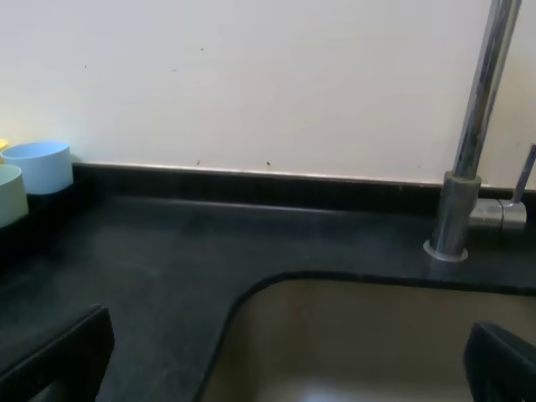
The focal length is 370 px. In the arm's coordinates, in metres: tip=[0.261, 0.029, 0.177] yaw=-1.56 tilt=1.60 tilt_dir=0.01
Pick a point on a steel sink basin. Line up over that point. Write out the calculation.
Steel sink basin: at (328, 341)
Where the gripper would land: below the picture
Gap right in the picture ≈ 0.034 m
Gap up in the picture ≈ 0.209 m
Picture right, in the arm's axes = (cos(yaw), sin(yaw)) = (cos(-1.56), sin(-1.56)) = (0.011, -1.000)
Picture up, in the arm's axes = (-sin(yaw), cos(yaw)) = (1.000, 0.011)
Move = gap right × picture right + gap up × picture up = 0.034 × (0.011, -1.000) + 0.209 × (1.000, 0.011) = (0.209, -0.032) m
Goal = tip + move = (0.261, 0.029) + (0.209, -0.032) = (0.470, -0.003) m
Distance to move = √(0.209² + (-0.032)²) = 0.211 m
Lined up already (within 0.02 m)? 0.211 ≥ 0.02, so no
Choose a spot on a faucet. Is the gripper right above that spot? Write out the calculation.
Faucet: at (467, 211)
Where the gripper would land: below the picture
Gap right in the picture ≈ 0.184 m
Gap up in the picture ≈ 0.272 m
Picture right, in the arm's axes = (cos(yaw), sin(yaw)) = (cos(-1.56), sin(-1.56)) = (0.011, -1.000)
Picture up, in the arm's axes = (-sin(yaw), cos(yaw)) = (1.000, 0.011)
Move = gap right × picture right + gap up × picture up = 0.184 × (0.011, -1.000) + 0.272 × (1.000, 0.011) = (0.274, -0.181) m
Goal = tip + move = (0.261, 0.029) + (0.274, -0.181) = (0.535, -0.152) m
Distance to move = √(0.274² + (-0.181)²) = 0.328 m
Lined up (within 0.02 m)? 0.328 ≥ 0.02, so no
